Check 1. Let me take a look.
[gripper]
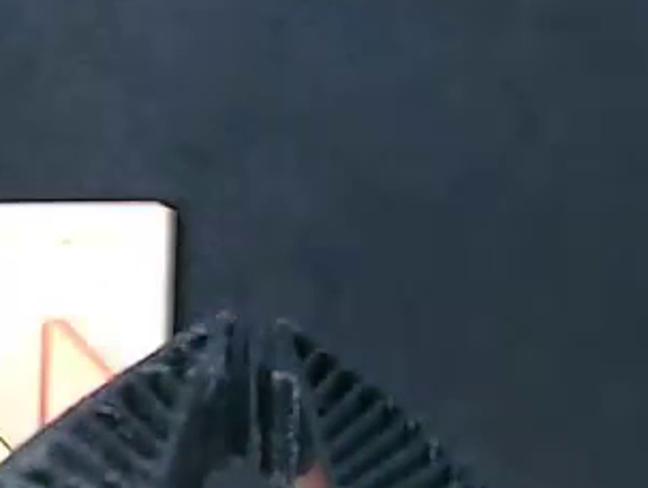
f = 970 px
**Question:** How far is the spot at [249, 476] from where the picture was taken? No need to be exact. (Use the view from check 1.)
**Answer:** 12 in

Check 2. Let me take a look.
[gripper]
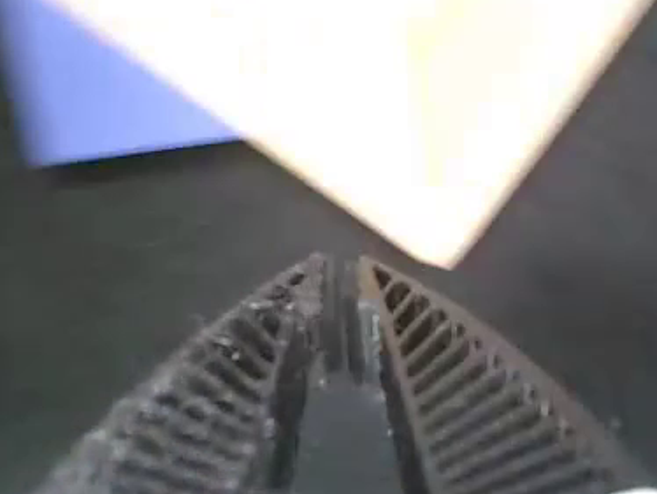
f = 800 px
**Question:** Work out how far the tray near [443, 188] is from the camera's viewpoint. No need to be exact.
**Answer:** 8 in

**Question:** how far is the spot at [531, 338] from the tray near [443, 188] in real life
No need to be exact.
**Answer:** 2 in

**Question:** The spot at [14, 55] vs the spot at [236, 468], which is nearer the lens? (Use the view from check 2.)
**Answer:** The spot at [236, 468]

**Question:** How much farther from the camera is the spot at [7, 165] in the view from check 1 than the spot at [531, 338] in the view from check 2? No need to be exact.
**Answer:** 4 in

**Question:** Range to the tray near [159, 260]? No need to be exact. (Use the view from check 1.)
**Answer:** 12 in

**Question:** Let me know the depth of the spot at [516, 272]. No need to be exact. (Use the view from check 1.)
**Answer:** 12 in

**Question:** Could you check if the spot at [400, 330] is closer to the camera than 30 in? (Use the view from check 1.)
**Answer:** Yes

